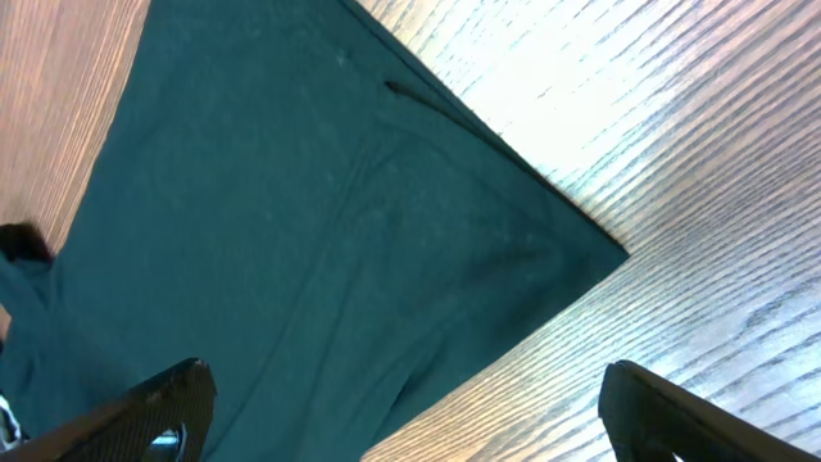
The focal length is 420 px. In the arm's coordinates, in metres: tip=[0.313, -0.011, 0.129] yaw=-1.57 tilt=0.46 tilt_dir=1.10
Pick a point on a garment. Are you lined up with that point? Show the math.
Garment: pixel (323, 243)
Where the gripper would land: (515, 242)
Offset right in the image ≈ -0.124 m
Offset up in the image ≈ -0.015 m
Image right, in the arm's axes = (cos(yaw), sin(yaw)) = (cos(-1.57), sin(-1.57)) = (0.001, -1.000)
Image up, in the arm's axes = (-sin(yaw), cos(yaw)) = (1.000, 0.001)
Move = offset right × image right + offset up × image up = -0.124 × (0.001, -1.000) + (-0.015) × (1.000, 0.001) = (-0.015, 0.124) m
Goal = tip + move = (0.313, -0.011) + (-0.015, 0.124) = (0.298, 0.113) m
Distance to move = √((-0.015)² + 0.124²) = 0.125 m
Lined up (within 0.02 m)? 0.125 ≥ 0.02, so no
